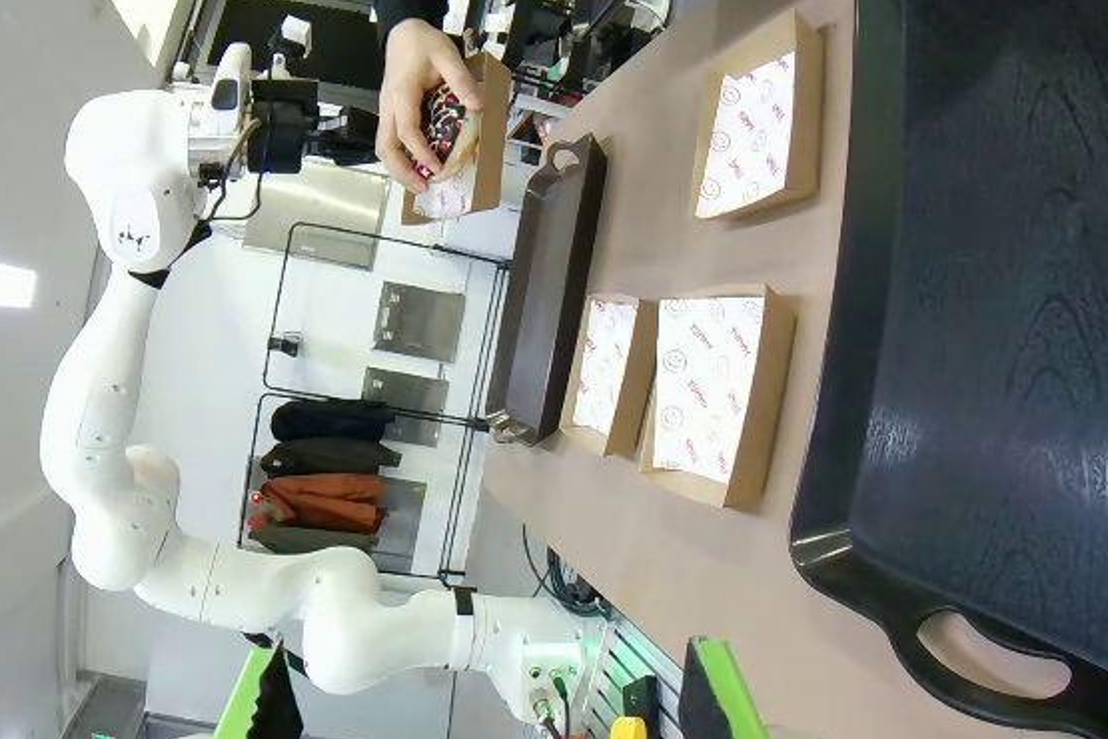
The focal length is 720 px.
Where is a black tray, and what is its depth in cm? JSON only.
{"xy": [559, 304], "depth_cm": 81.4}
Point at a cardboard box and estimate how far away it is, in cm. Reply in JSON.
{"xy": [759, 418], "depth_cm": 43.9}
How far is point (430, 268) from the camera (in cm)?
441.2
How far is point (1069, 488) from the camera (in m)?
0.219
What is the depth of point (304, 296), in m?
4.277
